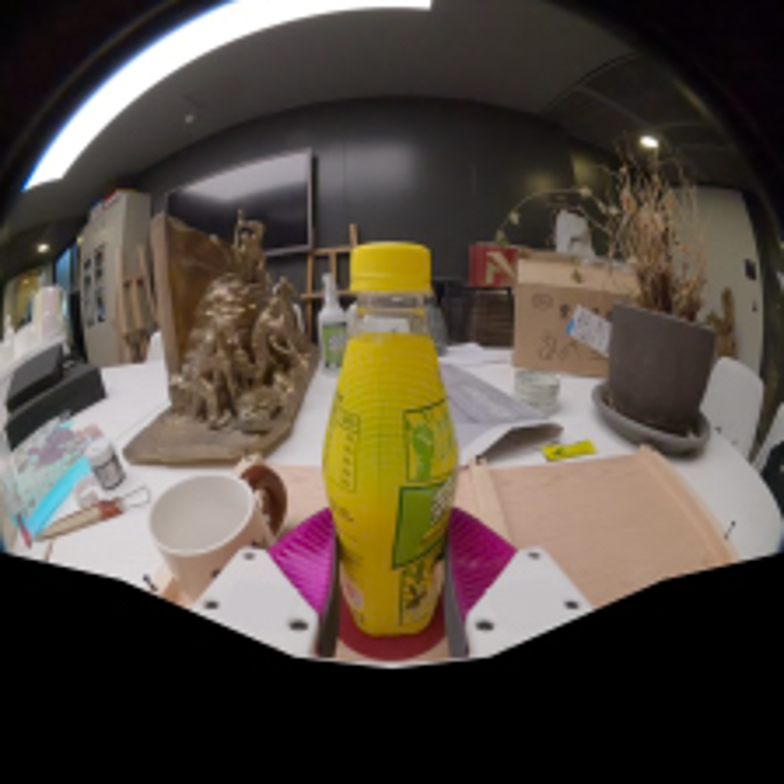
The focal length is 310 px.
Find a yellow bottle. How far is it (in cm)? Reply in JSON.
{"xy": [390, 446], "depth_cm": 9.8}
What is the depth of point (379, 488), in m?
0.100
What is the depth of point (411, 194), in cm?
200.2
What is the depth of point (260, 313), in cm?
52.1
